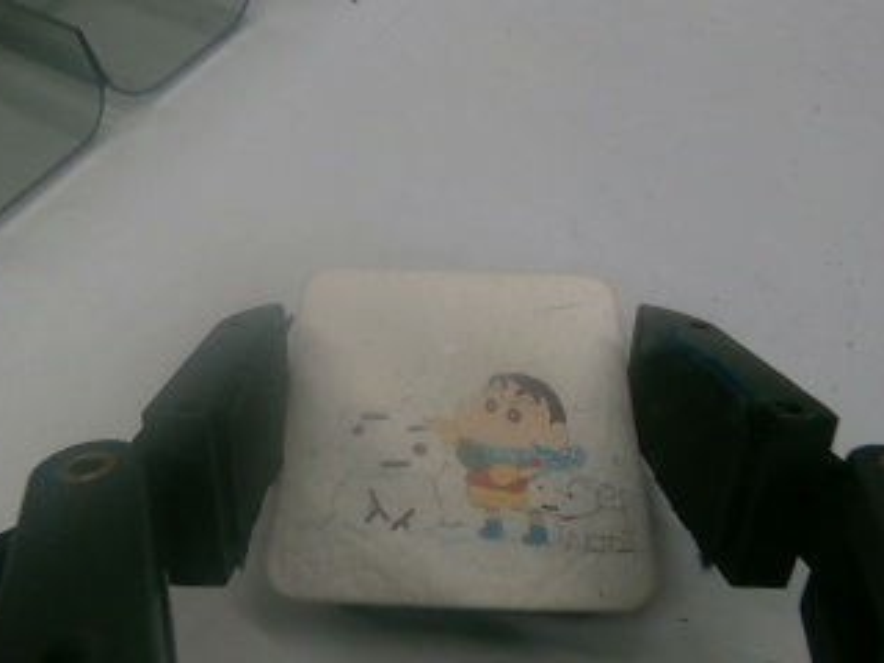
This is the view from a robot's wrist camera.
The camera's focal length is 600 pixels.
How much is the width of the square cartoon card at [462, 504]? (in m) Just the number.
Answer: 0.050
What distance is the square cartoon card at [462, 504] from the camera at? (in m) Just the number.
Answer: 0.081
